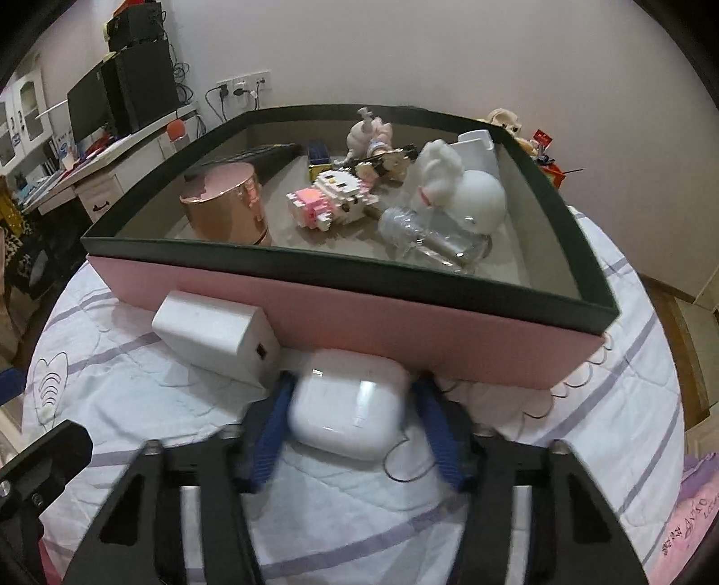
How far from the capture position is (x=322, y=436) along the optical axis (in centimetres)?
8.9

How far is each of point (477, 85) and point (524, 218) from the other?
3.174 ft

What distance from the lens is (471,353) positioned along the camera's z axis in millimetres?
98

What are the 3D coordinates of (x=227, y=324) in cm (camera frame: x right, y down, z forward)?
(-4.9, 1.1, 9.5)

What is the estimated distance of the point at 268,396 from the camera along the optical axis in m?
0.093

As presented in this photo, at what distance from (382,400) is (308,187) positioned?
187 millimetres

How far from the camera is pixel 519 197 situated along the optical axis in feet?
0.580

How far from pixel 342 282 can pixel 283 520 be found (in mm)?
93

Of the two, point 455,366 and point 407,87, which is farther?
point 407,87

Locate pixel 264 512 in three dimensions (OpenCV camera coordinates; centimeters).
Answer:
(-3.7, 8.4, 7.8)

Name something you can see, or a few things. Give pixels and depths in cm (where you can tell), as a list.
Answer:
- pink cloth (688,532)
- rose-gold tin (225,202): 12.5 cm
- white charger (216,333): 9.2 cm
- white earbud case (351,410): 9.3 cm

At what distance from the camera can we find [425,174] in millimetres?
149

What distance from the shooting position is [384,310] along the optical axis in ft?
0.296

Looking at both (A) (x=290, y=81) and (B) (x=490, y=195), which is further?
(A) (x=290, y=81)

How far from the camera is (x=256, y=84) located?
0.817 m

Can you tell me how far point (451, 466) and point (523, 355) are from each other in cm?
5.1

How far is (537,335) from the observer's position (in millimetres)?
82

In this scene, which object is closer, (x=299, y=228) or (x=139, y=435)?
(x=139, y=435)
